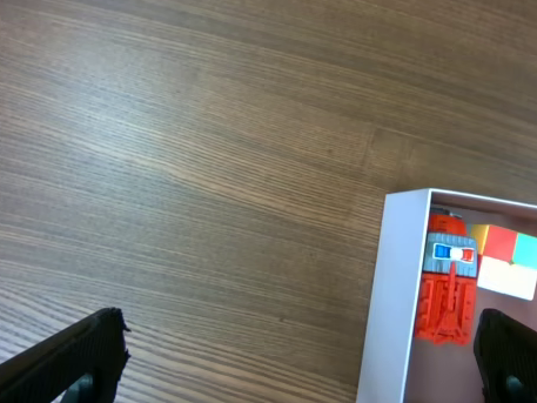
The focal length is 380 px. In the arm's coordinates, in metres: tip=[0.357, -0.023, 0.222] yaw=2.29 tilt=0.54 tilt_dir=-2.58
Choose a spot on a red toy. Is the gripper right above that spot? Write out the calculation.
Red toy: at (451, 266)
Going straight down, the gripper lands at: (275, 253)
Offset right in the picture ≈ 0.122 m
Offset up in the picture ≈ -0.003 m
Picture right, in the arm's axes = (cos(yaw), sin(yaw)) = (cos(2.29), sin(2.29)) = (-0.659, 0.752)
Picture up, in the arm's axes = (-sin(yaw), cos(yaw)) = (-0.752, -0.659)
Move = offset right × picture right + offset up × picture up = 0.122 × (-0.659, 0.752) + (-0.003) × (-0.752, -0.659) = (-0.078, 0.094) m
Target = tip + move = (0.357, -0.023) + (-0.078, 0.094) = (0.279, 0.071) m
Distance to move = √((-0.078)² + 0.094²) = 0.122 m
Lined up (within 0.02 m)? 0.122 ≥ 0.02, so no
